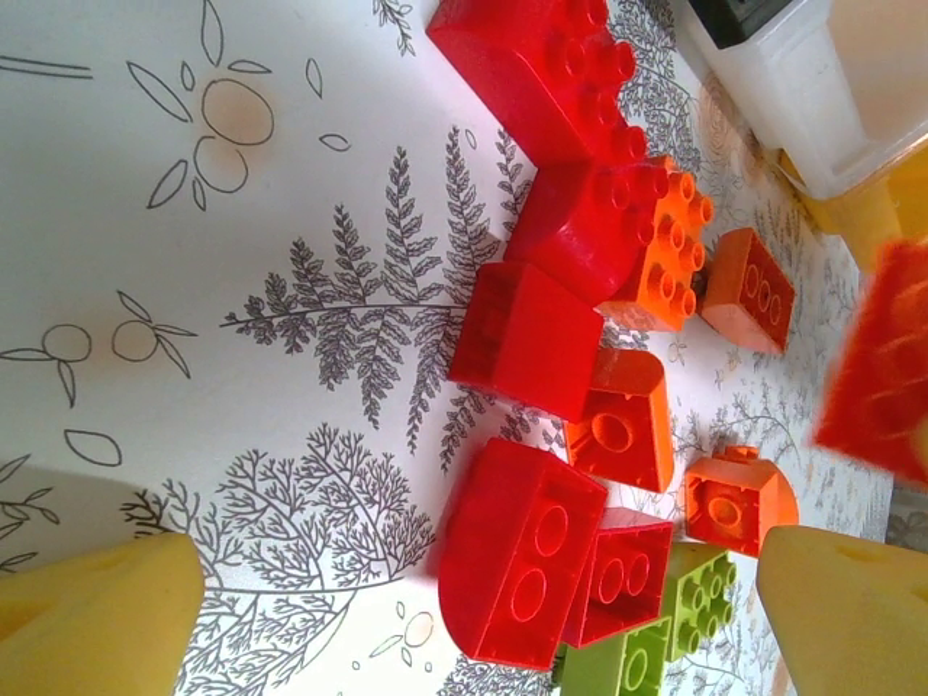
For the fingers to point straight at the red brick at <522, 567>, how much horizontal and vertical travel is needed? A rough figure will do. Right by 0.01m / down by 0.03m.
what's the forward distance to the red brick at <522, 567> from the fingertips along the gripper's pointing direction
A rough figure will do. 0.03m.
